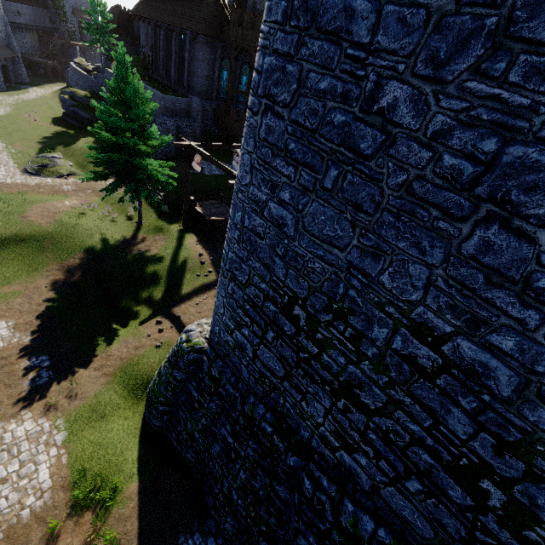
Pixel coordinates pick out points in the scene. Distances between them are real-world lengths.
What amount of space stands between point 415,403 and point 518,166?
3.23 meters

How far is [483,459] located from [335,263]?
3.16 meters

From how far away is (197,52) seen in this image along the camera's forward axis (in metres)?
29.7

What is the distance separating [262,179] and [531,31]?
352 cm

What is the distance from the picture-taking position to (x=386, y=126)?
322cm

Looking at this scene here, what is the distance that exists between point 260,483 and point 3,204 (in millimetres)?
25227

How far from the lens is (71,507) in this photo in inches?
338

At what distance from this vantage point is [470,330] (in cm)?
319

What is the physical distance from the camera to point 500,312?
294 cm

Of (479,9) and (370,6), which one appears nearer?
(479,9)

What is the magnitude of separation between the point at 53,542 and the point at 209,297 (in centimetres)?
1142

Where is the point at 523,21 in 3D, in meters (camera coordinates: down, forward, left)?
(-2.09, 2.27, -2.09)

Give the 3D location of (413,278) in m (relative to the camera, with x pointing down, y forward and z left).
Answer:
(0.08, 3.49, -1.81)

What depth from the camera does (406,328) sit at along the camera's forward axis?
3744mm

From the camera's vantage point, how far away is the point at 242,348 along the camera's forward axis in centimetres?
709

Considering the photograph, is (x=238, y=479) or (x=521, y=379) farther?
(x=238, y=479)

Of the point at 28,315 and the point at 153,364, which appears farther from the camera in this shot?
the point at 28,315

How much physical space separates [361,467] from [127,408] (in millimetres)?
10335

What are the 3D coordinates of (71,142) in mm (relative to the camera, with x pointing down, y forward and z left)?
(-14989, 31453, 23246)

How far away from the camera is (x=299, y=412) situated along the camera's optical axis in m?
6.08

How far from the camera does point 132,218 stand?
22.3 meters

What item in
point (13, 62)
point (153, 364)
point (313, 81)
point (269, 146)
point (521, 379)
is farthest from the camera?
point (13, 62)

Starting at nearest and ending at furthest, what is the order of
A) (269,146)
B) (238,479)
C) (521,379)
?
(521,379)
(269,146)
(238,479)
